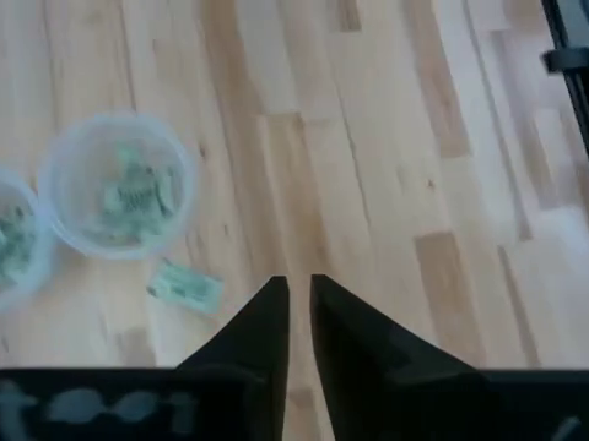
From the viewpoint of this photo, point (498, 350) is 0.417 m away.
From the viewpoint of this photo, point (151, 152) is 0.282 m away.
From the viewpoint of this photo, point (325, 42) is 0.424 m away.
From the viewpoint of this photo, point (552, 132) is 0.475 m away.
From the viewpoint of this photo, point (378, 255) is 0.399 m away.
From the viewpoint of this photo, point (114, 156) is 0.281 m away.
